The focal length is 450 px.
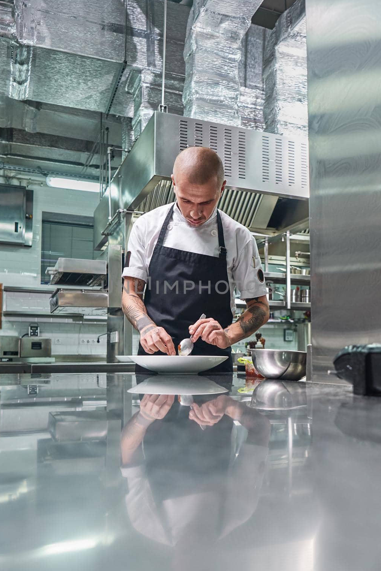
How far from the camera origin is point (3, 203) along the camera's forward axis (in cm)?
598

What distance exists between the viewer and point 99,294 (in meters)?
3.68

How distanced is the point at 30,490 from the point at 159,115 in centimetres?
278

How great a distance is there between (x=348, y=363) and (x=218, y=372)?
3.19ft

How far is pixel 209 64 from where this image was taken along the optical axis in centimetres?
322

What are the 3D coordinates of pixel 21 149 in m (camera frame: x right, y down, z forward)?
(-2.09, -1.69, 5.56)

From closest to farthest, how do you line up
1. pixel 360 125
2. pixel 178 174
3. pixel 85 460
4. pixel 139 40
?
pixel 85 460 → pixel 360 125 → pixel 178 174 → pixel 139 40

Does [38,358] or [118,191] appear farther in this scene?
[38,358]

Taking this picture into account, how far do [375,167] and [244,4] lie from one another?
2.66 m

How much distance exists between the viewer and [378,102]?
3.51 feet

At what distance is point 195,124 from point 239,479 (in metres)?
2.89

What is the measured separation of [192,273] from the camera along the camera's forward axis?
1.82 metres

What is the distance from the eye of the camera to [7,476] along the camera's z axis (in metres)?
0.28

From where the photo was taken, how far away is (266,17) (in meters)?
4.16

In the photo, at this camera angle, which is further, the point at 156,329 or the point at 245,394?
the point at 156,329

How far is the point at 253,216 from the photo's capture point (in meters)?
3.81

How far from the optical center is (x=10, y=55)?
3.29 meters

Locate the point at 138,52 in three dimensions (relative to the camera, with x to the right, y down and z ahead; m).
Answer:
(-0.39, -1.74, 3.36)

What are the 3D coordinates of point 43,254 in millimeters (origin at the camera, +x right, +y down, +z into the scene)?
(-2082, -443, 6375)

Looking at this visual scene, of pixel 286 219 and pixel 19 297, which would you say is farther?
pixel 19 297

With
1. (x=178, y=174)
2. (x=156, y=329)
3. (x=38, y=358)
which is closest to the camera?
(x=156, y=329)

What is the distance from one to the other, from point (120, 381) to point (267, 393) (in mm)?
493

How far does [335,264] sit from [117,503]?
1.06 meters
